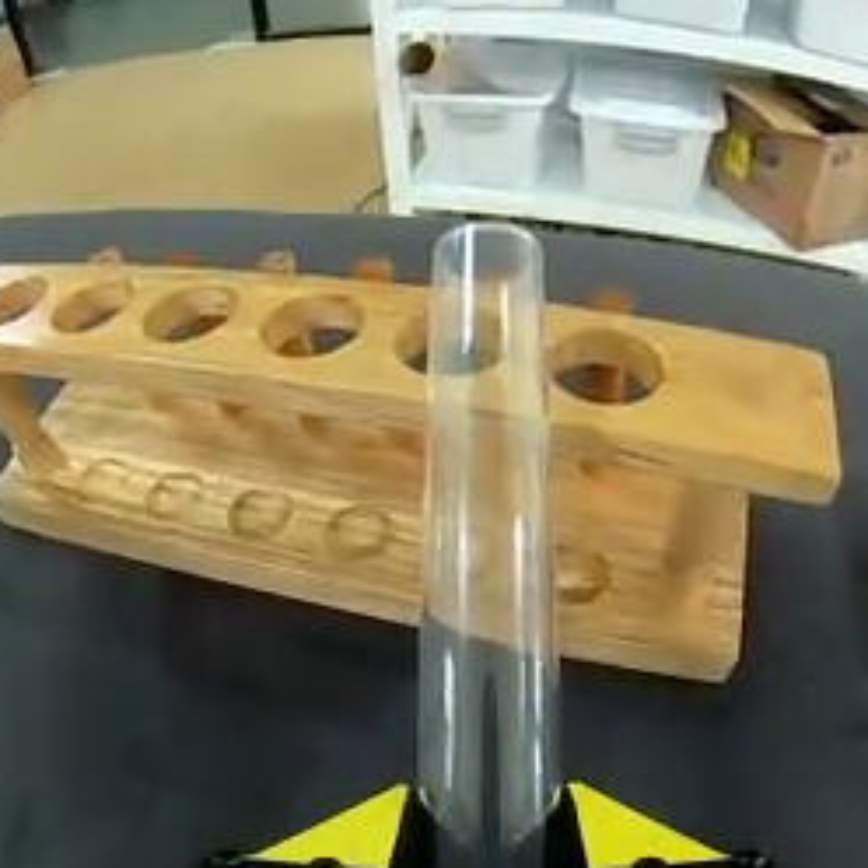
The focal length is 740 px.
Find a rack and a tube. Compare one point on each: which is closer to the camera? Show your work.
Rack: at (740, 57), depth ≈ 108.9 cm
Tube: at (488, 785), depth ≈ 9.7 cm
Depths: 9.7 < 108.9
Closer: tube
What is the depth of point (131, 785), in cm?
16.6
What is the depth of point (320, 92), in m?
2.224
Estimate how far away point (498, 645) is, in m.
0.104
